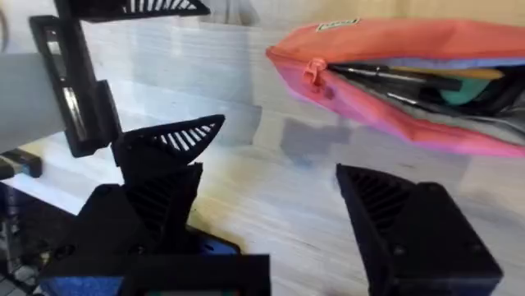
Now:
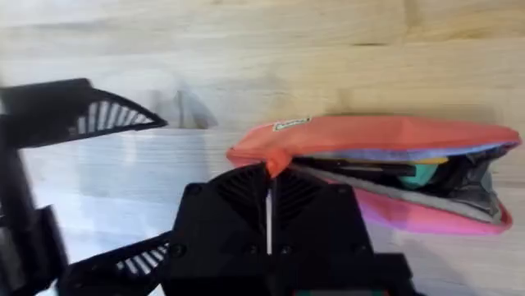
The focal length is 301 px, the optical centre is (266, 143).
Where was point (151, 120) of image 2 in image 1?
[195, 6]
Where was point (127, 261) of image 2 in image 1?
[169, 135]
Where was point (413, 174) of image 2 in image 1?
[458, 89]
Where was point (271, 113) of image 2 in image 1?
[319, 13]
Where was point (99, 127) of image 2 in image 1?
[148, 8]
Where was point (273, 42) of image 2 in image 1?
out of view
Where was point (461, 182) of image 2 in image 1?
[513, 102]
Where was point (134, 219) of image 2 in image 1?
[179, 109]
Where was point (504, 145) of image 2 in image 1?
out of view
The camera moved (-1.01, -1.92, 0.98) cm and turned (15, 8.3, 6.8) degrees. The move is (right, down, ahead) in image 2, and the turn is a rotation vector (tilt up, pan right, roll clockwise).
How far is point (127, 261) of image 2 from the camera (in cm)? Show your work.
In image 1: (169, 135)
Lens distortion: small
Corrected for the turn = (169, 135) rotated by (-15, -8.3, -6.8) degrees = (118, 233)
Parallax in y = 233 − 261 = -28 px
Pixels from centre = 233 − 143 = 90 px
Depth = (focal length × move down − pixels from centre × move ahead) ÷ parallax = (301 × (-1.92) − 90 × 0.98) ÷ (-28) = (-577.92 − 88.2) ÷ (-28) = -666.12 ÷ (-28) = 23.8 cm
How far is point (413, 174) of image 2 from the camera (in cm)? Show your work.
In image 1: (458, 89)
Lens distortion: small
Corrected for the turn = (458, 89) rotated by (-15, -8.3, -6.8) degrees = (396, 152)
Parallax in y = 152 − 174 = -22 px
Pixels from centre = 152 − 143 = 9 px
Depth = (focal length × move down − pixels from centre × move ahead) ÷ parallax = (301 × (-1.92) − 9 × 0.98) ÷ (-22) = (-577.92 − 8.82) ÷ (-22) = -586.74 ÷ (-22) = 26.7 cm
